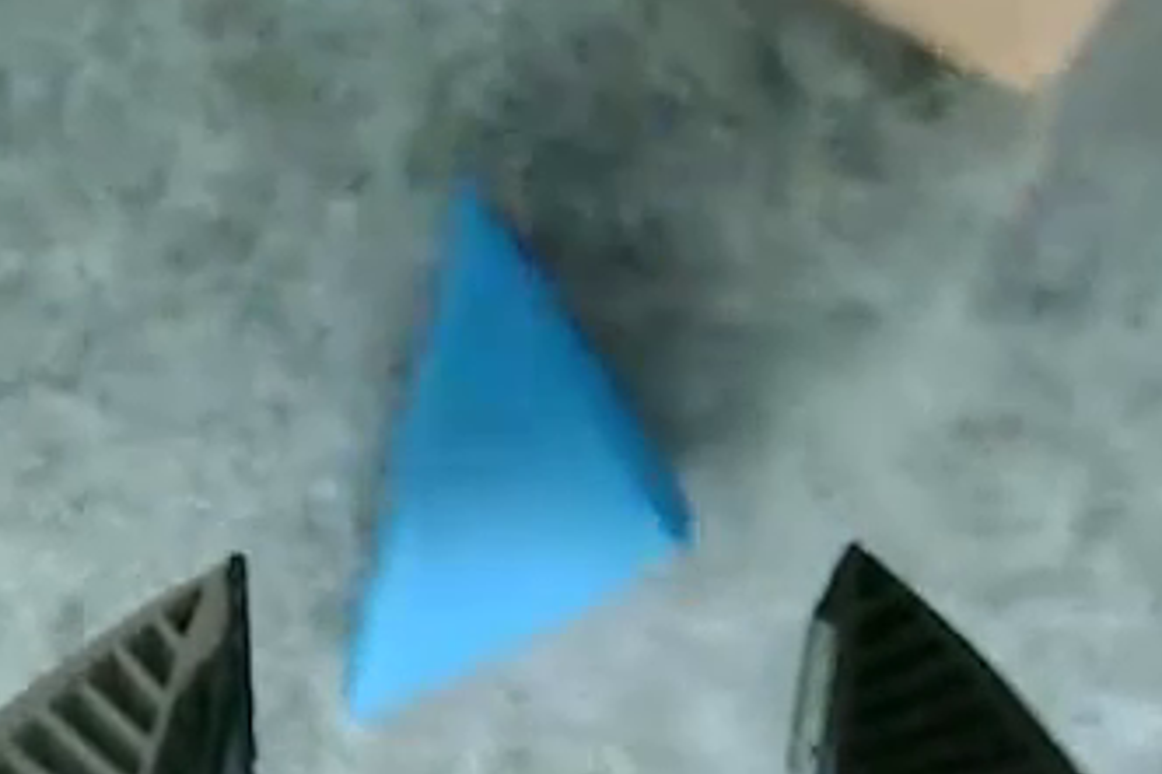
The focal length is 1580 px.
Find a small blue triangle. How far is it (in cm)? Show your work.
Pixel: (533, 495)
Opposite edges: (394, 447), (683, 503)
Apparent size = sqrt((683 - 394)^2 + (503 - 447)^2) = 294 px
Physical size: about 2.4 cm
Distance from the camera = focal length * physical size / apparent size = 1580 * 2.4 / 294 = 12.9 cm
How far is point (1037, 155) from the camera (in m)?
0.118
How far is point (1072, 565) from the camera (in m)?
0.132
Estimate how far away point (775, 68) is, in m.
0.117
